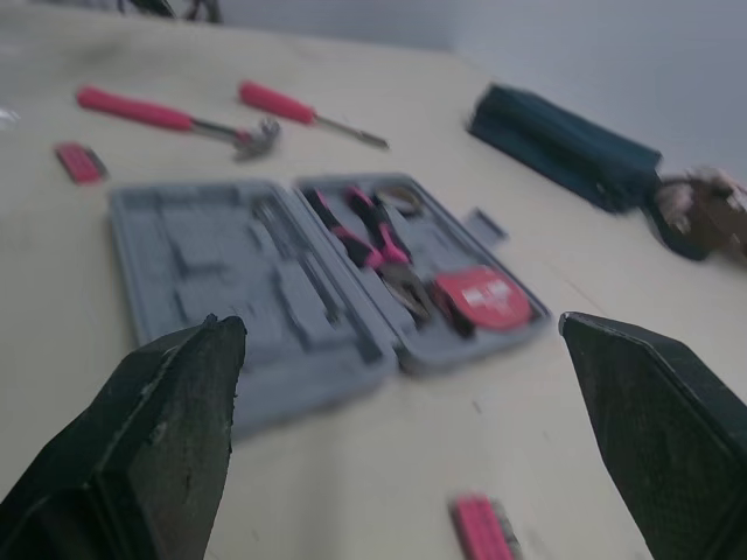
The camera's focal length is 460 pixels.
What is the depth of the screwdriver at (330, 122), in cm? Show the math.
Actual size ~ 16.8 cm
Edge pixels: (239, 89), (386, 142)
Apparent size = sqrt((386 - 239)**2 + (142 - 89)**2) = 156 px
Distance = focal length * actual size / apparent size = 460 * 16.8 / 156 = 49.5 cm
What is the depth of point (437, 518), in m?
0.204
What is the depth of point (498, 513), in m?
0.210
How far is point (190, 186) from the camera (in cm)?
32.1
